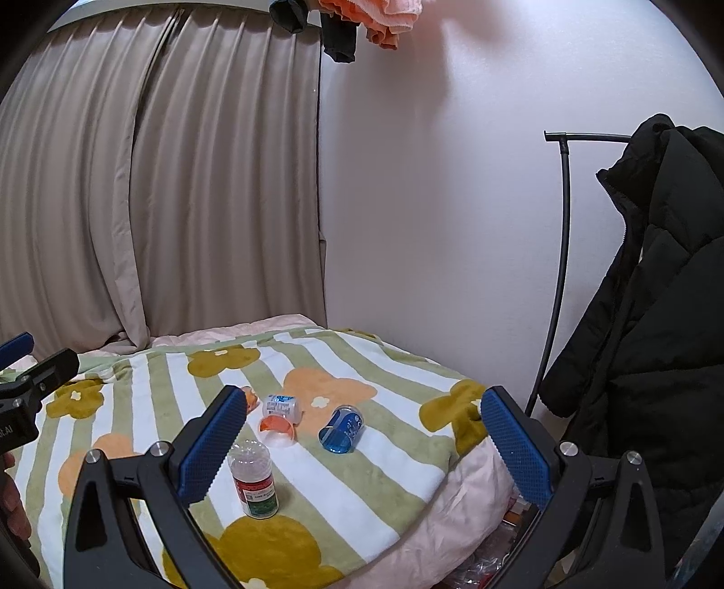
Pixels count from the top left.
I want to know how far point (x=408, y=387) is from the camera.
About 68.3 centimeters.
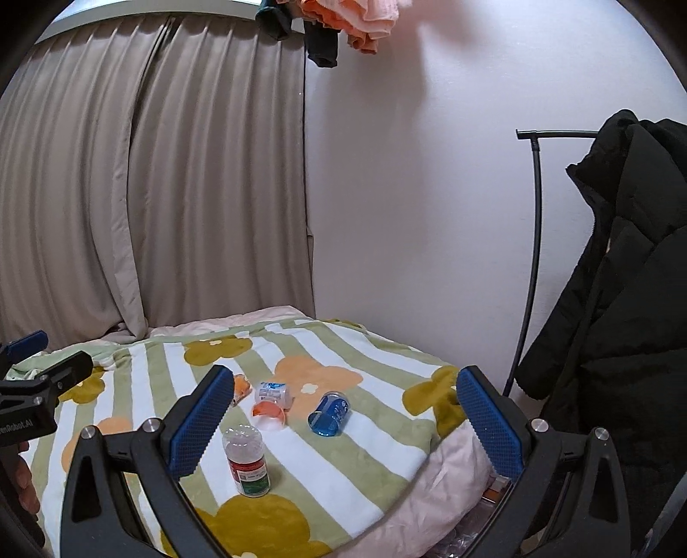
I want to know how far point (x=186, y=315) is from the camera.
About 116.0 centimeters.
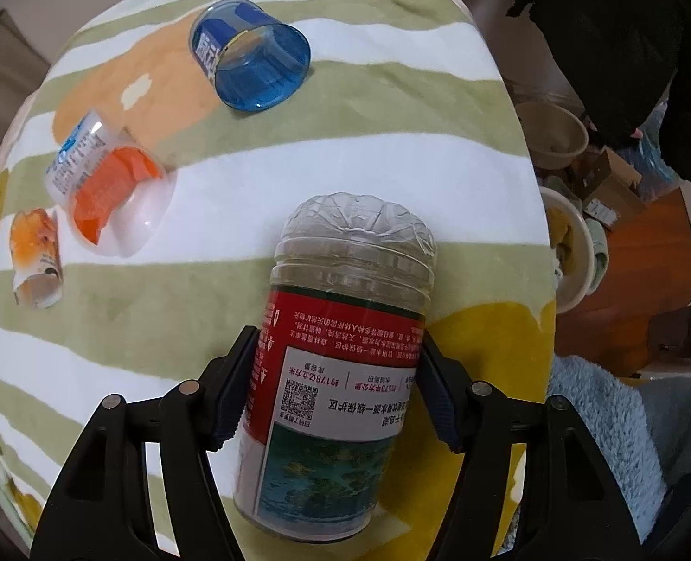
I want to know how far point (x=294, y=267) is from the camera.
About 8.5 centimeters.
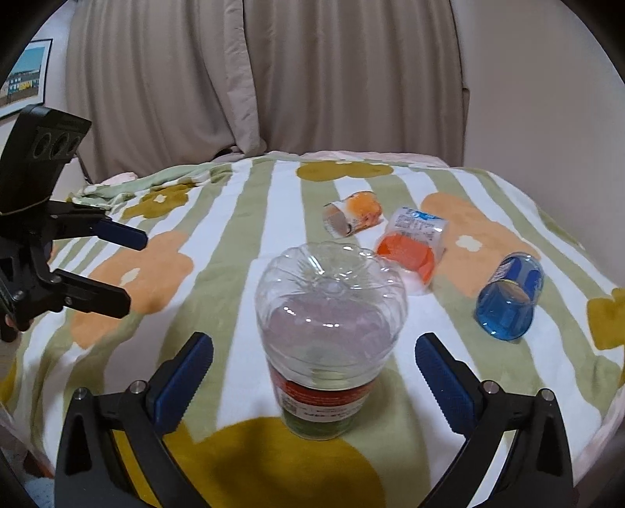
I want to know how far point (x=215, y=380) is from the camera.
About 17.0 centimeters.
